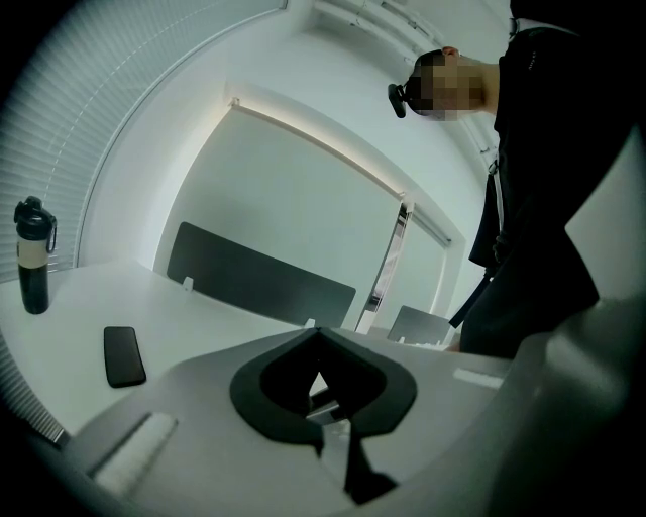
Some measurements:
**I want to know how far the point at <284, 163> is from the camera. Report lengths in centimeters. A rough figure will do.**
73 centimeters.

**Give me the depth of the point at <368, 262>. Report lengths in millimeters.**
960 millimeters.

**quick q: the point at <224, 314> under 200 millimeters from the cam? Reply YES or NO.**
NO.

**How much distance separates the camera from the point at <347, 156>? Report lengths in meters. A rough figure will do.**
0.85 meters.

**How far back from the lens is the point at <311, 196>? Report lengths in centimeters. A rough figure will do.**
80 centimeters.

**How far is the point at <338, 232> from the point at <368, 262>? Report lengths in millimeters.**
284 millimeters.

